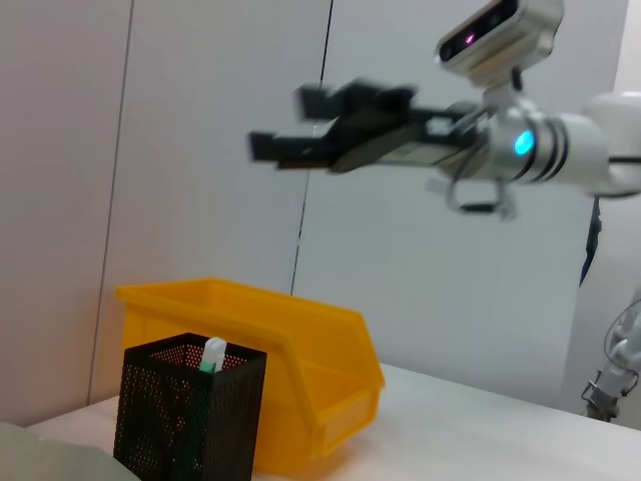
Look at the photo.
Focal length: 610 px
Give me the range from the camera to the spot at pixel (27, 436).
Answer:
38.7 cm.
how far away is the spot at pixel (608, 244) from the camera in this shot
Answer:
240.8 cm.
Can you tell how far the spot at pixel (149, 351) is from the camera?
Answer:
42.9 cm.
